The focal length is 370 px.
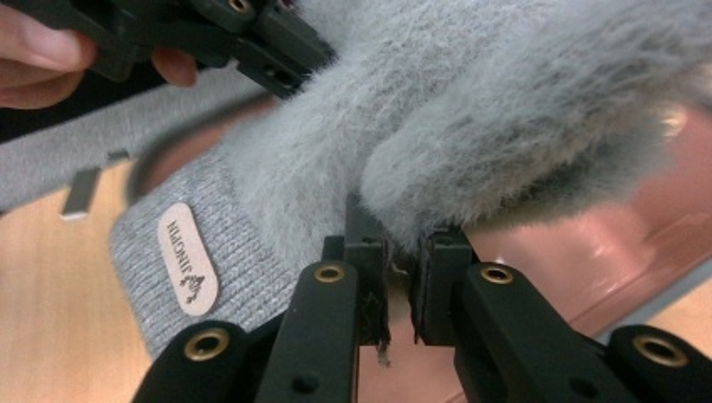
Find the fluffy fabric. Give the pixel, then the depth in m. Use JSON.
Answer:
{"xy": [413, 188], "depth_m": 0.081}

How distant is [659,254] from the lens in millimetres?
214

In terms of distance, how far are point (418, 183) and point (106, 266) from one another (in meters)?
0.269

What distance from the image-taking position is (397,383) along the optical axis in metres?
0.196

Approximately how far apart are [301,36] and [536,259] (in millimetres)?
196

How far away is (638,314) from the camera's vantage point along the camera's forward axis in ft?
0.622

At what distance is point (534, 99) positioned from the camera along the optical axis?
7.0 cm

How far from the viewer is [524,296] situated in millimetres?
65

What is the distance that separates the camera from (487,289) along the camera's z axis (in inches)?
2.61

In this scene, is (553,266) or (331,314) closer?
(331,314)

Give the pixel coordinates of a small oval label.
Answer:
(188, 257)

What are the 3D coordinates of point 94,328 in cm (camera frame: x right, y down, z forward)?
(-17.1, 8.4, 23.8)

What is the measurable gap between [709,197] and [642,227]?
0.146 feet

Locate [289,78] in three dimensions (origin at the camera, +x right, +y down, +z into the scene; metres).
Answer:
(-0.021, -0.040, 0.119)

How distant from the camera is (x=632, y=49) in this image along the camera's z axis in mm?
60

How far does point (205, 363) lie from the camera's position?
0.175 feet

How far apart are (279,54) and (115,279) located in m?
0.226

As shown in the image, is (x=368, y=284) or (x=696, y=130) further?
(x=696, y=130)

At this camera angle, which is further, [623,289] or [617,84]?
[623,289]
